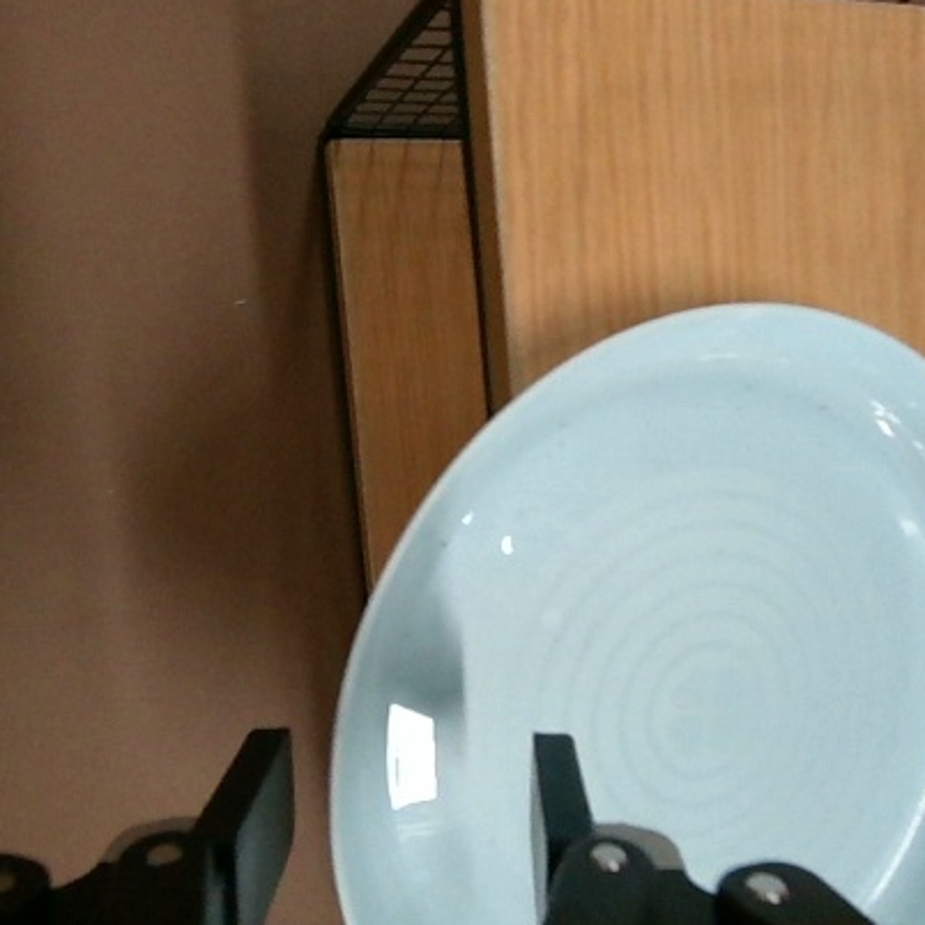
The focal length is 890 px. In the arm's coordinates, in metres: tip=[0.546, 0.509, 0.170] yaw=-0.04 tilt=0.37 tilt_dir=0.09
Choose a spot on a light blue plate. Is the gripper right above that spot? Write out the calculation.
Light blue plate: pixel (723, 645)
Spot straight below the gripper: (393, 755)
Offset right in the picture ~ 0.083 m
Offset up in the picture ~ 0.012 m
Picture right, in the arm's axes = (cos(yaw), sin(yaw)) = (cos(-0.04), sin(-0.04)) = (0.999, -0.040)
Picture up, in the arm's axes = (-sin(yaw), cos(yaw)) = (0.040, 0.999)
Move = offset right * picture right + offset up * picture up = 0.083 * (0.999, -0.040) + 0.012 * (0.040, 0.999) = (0.083, 0.009) m
Target = tip + move = (0.546, 0.509) + (0.083, 0.009) = (0.629, 0.518) m
Distance to move = sqrt(0.083**2 + 0.009**2) = 0.083 m
Lined up (within 0.02 m)? 0.083 >= 0.02, so no
